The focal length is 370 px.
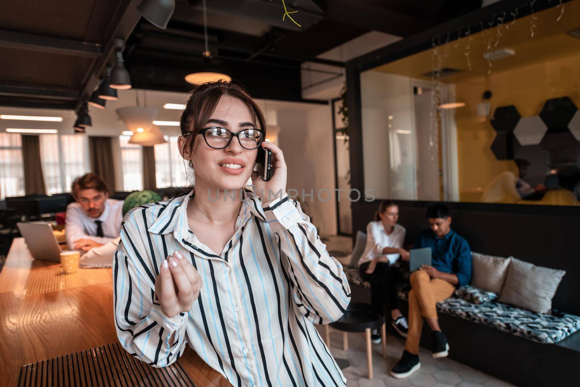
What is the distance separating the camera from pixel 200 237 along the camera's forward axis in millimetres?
1109

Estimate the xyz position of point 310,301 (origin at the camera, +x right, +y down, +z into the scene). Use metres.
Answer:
(0.06, 0.31, 1.04)

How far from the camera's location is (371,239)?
12.1 ft

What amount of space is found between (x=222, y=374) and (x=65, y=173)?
13.4 metres

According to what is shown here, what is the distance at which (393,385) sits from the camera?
103 inches

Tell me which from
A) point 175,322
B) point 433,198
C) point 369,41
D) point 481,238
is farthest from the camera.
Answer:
point 369,41

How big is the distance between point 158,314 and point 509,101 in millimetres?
3788

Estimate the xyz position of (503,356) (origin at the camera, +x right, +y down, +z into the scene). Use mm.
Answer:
(1506, 1147, 2602)

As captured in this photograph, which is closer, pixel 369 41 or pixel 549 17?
pixel 549 17

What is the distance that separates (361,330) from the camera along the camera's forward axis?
255cm

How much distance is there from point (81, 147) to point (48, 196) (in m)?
2.85

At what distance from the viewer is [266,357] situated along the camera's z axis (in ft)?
3.44

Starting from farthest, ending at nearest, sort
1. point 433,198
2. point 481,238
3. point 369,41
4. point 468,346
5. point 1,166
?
point 1,166 > point 369,41 > point 433,198 > point 481,238 > point 468,346

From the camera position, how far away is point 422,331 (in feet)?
10.3

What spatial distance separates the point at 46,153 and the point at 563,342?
45.3 feet

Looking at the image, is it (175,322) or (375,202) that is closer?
(175,322)

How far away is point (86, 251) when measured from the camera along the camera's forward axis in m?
2.59

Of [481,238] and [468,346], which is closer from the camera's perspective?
[468,346]

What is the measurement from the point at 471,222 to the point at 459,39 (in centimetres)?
177

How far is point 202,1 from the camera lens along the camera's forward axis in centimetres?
371

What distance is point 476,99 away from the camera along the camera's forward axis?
3.82 metres

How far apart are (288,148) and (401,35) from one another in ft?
15.9

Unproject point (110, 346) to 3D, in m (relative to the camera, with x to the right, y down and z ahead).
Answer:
(-0.55, 0.46, 1.12)
